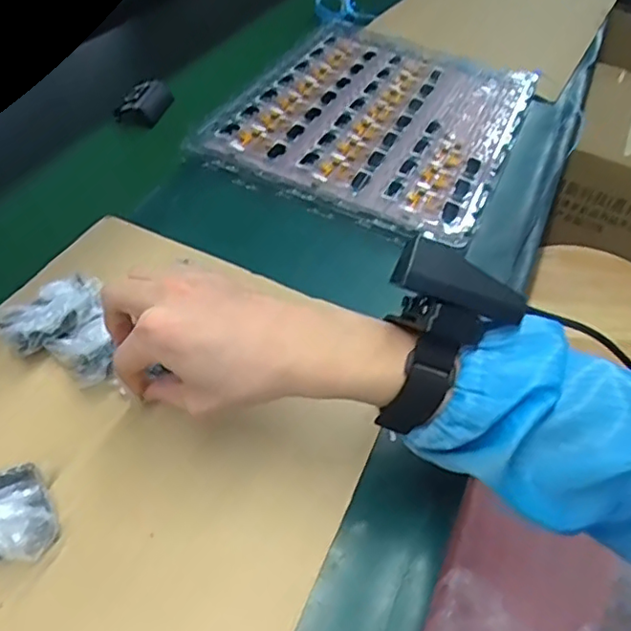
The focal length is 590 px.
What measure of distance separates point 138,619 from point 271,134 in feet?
1.56

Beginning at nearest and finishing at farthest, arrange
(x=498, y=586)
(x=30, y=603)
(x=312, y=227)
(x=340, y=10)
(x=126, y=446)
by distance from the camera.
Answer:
(x=30, y=603) → (x=126, y=446) → (x=312, y=227) → (x=498, y=586) → (x=340, y=10)

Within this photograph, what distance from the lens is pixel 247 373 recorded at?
0.33m

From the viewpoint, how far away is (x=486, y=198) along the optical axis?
600 millimetres

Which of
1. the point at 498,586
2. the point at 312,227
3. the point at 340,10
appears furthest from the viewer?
the point at 340,10

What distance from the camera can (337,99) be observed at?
696 mm

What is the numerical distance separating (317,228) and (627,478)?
36.2 cm

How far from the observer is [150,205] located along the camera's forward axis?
606 millimetres

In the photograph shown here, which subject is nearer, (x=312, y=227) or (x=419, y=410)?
(x=419, y=410)

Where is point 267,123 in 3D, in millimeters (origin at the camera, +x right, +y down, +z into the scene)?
(-53, -209, 648)

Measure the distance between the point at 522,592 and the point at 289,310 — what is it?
504 mm

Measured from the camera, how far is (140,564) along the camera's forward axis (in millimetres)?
354

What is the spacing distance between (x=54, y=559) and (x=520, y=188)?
547mm

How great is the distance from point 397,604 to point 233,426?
154 millimetres

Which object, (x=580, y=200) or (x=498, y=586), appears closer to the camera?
(x=498, y=586)

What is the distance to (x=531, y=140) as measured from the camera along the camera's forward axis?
69.5cm

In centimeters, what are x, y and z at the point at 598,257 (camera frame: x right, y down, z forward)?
(49.6, -10.1, 104.1)

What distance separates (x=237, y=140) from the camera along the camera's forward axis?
620 mm

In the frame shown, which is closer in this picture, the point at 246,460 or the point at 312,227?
the point at 246,460

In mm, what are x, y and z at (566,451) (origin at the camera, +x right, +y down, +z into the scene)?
(136, 74, 321)

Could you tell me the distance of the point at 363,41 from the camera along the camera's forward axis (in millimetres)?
809

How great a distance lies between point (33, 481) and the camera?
35.6 cm

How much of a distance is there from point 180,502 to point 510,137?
1.761ft
